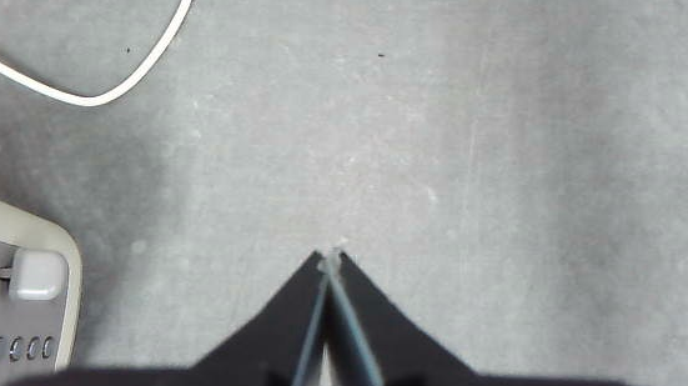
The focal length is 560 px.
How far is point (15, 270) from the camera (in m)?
0.31
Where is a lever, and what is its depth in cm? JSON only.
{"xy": [34, 274], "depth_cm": 31.0}
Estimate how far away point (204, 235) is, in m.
0.46
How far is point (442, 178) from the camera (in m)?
0.48
